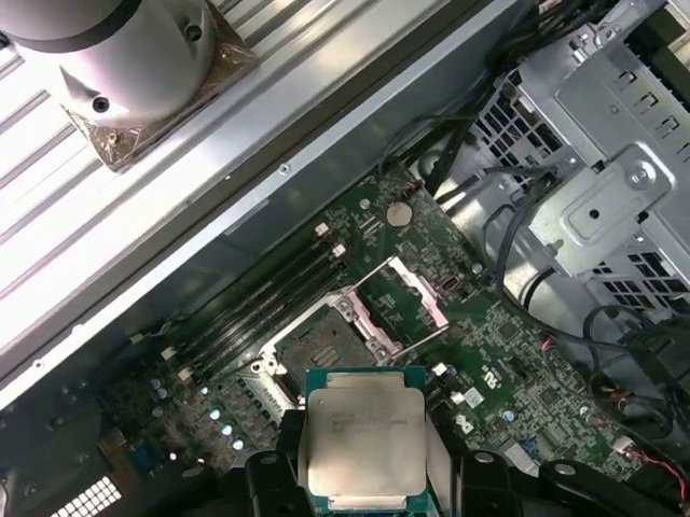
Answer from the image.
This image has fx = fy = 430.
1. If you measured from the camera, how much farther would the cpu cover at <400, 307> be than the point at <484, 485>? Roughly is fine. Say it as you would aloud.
Twenty-three centimetres.
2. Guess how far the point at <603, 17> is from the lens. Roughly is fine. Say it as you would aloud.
Twenty-five centimetres.
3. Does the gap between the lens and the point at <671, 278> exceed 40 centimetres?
No.
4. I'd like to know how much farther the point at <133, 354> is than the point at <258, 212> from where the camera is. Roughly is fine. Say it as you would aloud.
Eight centimetres.
